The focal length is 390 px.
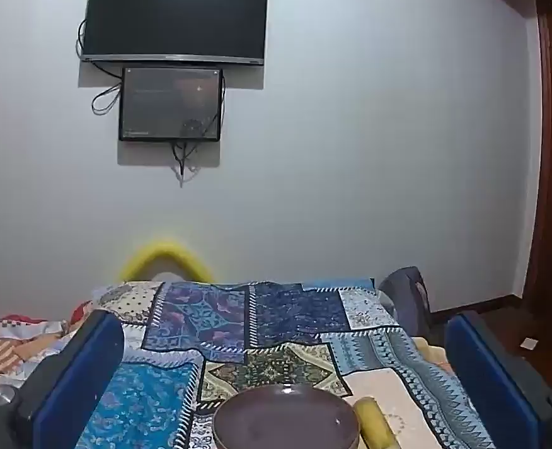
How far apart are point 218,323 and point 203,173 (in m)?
0.880

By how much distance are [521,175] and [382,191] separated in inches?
40.78

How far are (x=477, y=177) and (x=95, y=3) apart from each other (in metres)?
2.042

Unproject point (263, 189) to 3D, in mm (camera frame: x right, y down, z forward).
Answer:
(-51, -146, 1617)

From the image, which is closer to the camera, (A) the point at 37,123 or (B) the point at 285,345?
(B) the point at 285,345

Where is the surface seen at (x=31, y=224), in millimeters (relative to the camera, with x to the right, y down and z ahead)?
(-1012, 15, 1381)

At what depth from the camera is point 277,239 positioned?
1678 mm

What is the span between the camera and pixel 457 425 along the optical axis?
0.468 m

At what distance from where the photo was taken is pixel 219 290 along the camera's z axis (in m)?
0.897

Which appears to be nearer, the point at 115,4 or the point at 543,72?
the point at 115,4

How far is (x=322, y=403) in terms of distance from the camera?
0.526 meters

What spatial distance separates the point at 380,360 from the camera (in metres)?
0.690

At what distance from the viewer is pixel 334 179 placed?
1.691m

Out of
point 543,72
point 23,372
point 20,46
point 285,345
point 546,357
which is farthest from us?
point 543,72

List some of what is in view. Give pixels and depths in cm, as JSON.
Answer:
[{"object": "dark television", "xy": [176, 11], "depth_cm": 131.2}]

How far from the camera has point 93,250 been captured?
147.6 centimetres

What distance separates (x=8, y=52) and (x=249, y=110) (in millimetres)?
1086

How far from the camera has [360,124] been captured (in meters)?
1.671
